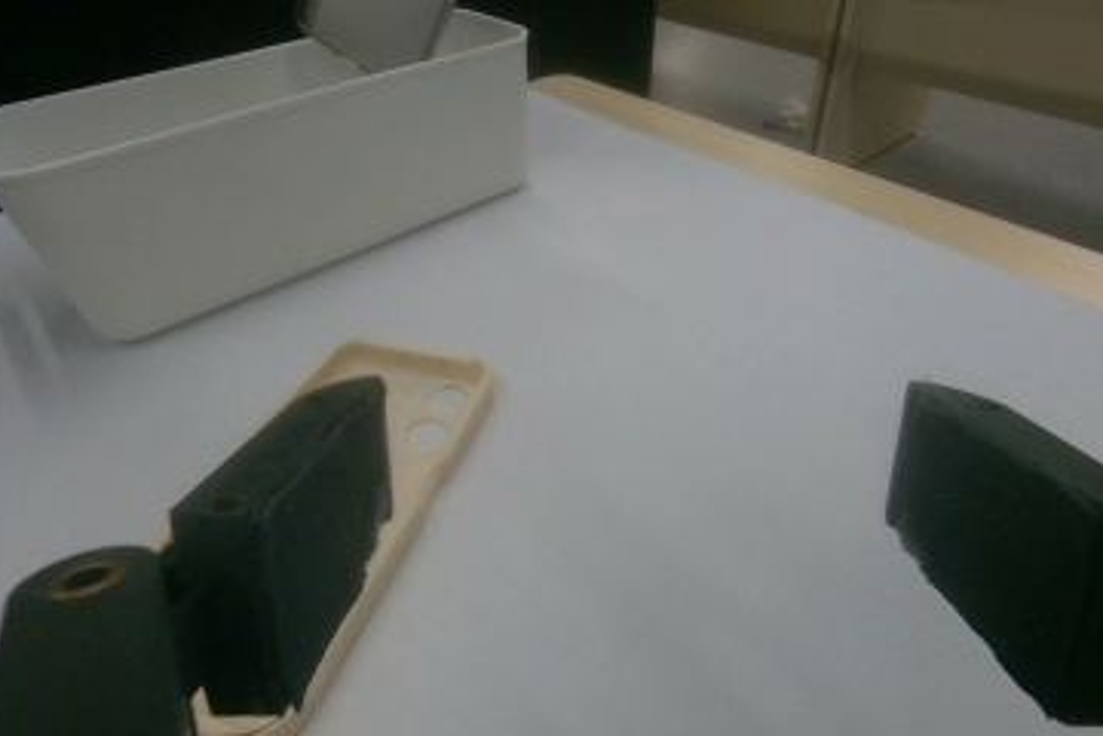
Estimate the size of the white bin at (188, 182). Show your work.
Real size ≈ 25.3 cm
Edges: (22, 232), (522, 122)
Size in pixels = √((522 - 22)² + (232 - 122)²) = 512 px
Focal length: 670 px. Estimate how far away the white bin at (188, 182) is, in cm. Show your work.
Depth = focal length × real size / size in pixels = 670 × 25.3 / 512 = 33.1 cm
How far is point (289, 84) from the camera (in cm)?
39.6
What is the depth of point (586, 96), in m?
0.64
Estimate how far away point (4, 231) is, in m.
0.42
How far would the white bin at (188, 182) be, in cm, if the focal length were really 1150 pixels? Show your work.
Depth = focal length × real size / size in pixels = 1150 × 25.3 / 512 = 56.8 cm
